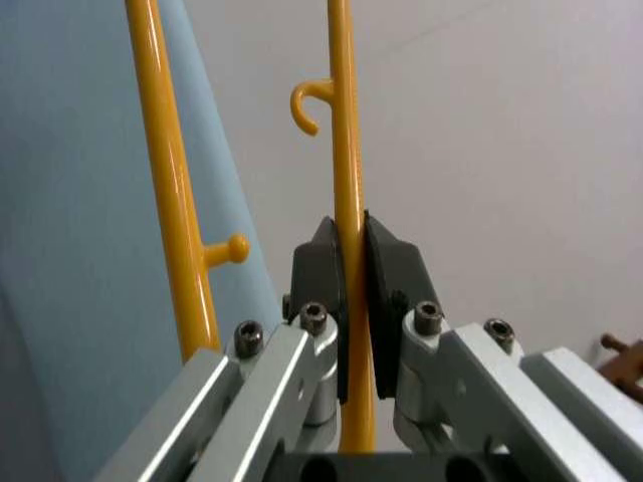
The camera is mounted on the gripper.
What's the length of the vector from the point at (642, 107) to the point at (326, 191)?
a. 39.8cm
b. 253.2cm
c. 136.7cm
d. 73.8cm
d.

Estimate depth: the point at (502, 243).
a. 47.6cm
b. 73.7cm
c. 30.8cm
b.

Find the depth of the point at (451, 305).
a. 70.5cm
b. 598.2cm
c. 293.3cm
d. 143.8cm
a.

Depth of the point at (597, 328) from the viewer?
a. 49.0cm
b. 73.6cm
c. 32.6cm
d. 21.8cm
b.

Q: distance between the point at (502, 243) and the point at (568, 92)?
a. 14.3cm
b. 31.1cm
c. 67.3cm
b.

